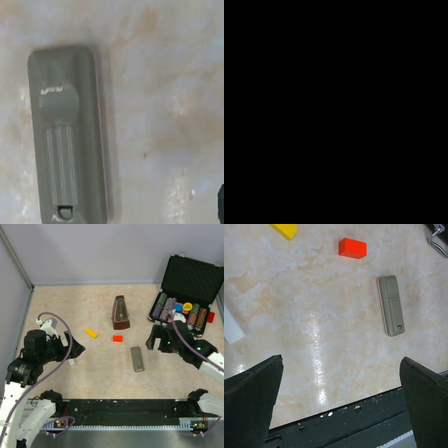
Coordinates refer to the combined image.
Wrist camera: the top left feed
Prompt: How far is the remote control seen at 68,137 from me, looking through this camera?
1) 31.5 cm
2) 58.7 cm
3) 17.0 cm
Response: 1

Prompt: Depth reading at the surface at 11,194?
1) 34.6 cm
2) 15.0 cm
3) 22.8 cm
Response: 1

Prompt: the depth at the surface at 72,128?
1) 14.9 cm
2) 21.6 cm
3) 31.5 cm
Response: 3

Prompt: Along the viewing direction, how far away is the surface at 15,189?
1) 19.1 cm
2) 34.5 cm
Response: 2

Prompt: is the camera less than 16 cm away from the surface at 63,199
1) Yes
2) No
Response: 2

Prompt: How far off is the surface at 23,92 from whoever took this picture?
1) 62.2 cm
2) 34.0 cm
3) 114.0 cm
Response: 2

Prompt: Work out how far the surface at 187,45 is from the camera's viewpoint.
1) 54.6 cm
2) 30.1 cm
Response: 2

